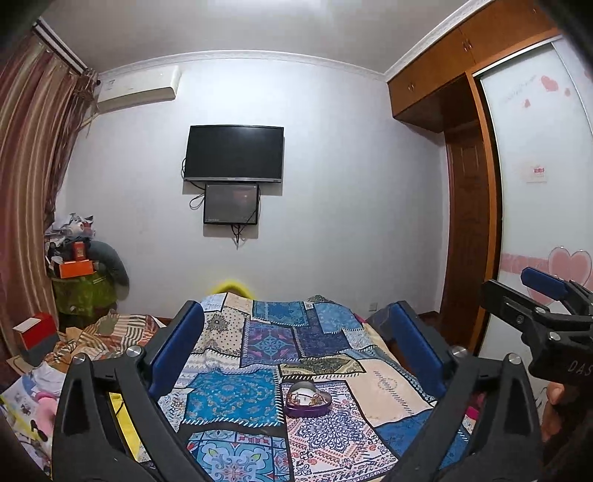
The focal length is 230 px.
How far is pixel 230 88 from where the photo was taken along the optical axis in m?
1.55

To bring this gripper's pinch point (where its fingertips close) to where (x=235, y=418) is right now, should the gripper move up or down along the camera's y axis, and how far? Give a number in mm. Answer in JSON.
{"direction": "down", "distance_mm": 327}

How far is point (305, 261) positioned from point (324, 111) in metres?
1.28

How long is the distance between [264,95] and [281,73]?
0.967 ft

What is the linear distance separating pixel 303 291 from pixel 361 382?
1295 mm

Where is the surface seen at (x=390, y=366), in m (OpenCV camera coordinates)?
(0.280, 0.387, 0.568)

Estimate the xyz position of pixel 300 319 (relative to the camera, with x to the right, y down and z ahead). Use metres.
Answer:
(0.013, 0.370, 1.007)

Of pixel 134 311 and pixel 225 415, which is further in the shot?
pixel 134 311

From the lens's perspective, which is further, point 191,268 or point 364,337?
point 191,268

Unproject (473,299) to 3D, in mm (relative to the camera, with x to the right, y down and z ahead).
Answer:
(1612, 556, 1576)

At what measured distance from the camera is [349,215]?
1824 millimetres

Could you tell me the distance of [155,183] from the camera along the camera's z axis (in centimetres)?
149.5

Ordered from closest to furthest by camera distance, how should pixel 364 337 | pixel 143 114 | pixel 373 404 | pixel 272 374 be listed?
pixel 373 404 < pixel 272 374 < pixel 364 337 < pixel 143 114

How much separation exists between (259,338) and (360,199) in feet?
4.66

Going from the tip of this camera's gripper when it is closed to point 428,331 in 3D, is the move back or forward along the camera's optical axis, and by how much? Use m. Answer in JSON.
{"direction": "back", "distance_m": 0.044}

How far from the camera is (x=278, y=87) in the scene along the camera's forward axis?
163.5cm

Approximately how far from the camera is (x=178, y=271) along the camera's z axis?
1574 millimetres

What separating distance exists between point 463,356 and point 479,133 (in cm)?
235.2

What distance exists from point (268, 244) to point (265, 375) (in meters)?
1.21

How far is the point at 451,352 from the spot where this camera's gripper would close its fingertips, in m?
0.09

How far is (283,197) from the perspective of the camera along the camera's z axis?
170.5 centimetres

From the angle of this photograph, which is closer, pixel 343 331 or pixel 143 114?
pixel 343 331

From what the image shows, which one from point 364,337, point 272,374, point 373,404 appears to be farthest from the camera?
point 364,337

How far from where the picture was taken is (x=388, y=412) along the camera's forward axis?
14.40 inches

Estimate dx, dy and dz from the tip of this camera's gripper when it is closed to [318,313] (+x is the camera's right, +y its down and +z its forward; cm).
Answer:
(10.0, 31.3, 89.1)

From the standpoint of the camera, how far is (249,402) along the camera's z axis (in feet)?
1.35

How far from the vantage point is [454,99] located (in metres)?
1.23
